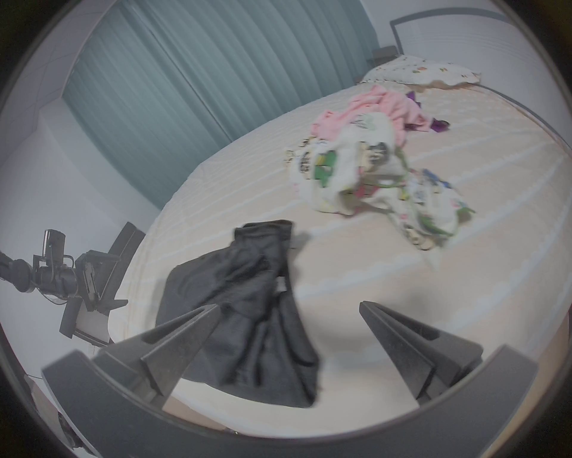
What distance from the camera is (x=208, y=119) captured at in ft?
3.902

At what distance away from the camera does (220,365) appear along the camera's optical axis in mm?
133

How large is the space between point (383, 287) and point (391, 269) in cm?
2.2

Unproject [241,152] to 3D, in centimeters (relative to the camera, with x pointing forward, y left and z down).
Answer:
(70.8, 22.1, -38.2)

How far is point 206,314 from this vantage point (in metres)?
0.074

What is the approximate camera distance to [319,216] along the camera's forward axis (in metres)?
0.225

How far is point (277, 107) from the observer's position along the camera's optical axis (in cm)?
117.7

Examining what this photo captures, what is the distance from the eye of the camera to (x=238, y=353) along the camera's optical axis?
136 mm

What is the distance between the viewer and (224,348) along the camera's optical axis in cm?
14.5

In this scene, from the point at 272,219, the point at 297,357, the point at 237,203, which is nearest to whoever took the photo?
the point at 297,357

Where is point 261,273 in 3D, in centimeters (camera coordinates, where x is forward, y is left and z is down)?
(17.2, 2.8, 5.0)

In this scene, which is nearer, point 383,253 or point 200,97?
point 383,253

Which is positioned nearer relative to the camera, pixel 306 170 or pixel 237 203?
pixel 306 170

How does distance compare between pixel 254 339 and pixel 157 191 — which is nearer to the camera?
pixel 254 339

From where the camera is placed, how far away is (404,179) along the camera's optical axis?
0.439 ft

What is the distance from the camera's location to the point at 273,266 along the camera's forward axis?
0.567 ft

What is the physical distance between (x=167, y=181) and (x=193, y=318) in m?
2.256

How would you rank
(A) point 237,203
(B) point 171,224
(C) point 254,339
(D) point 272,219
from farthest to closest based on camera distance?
(B) point 171,224 → (A) point 237,203 → (D) point 272,219 → (C) point 254,339

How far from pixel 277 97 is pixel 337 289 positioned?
1561mm

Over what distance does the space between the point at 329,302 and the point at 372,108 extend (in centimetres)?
33.3

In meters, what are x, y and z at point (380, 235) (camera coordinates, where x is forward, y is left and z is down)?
(0.165, -0.112, 0.007)

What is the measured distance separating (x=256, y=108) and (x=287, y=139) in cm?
105.2

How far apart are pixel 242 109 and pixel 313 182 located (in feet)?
4.852
